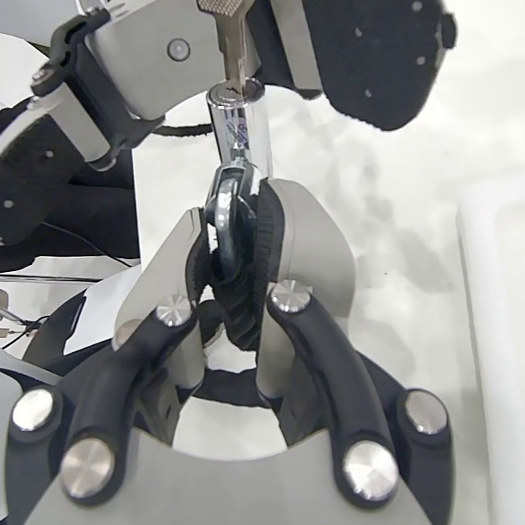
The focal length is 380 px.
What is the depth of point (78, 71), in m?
0.128
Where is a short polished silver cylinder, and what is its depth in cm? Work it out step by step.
Position in the image: (239, 113)
Endpoints: (214, 133), (269, 126)
Apparent size = √((269 − 214)² + (133 − 126)²) = 55 px
Real size ≈ 1.8 cm
Depth = focal length × real size / apparent size = 380 × 1.8 / 55 = 12.4 cm
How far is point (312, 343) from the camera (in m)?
0.077
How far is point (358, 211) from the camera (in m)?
0.287
